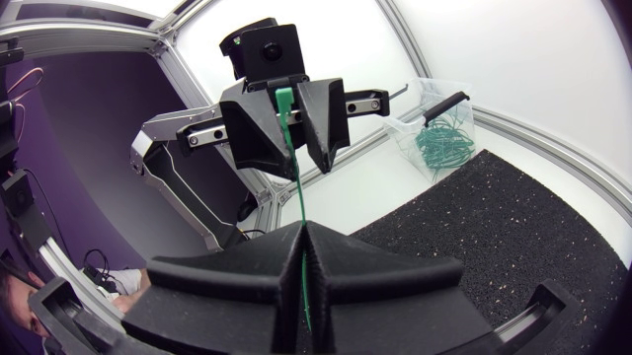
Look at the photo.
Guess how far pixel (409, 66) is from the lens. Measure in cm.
69.0 centimetres
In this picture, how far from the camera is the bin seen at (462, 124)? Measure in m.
0.396 metres
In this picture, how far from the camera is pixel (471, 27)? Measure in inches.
13.3 inches
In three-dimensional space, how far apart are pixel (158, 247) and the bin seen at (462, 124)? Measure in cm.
168.8 centimetres
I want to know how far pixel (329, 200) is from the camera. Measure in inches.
25.8 inches
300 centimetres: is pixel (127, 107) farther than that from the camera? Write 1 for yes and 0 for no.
0
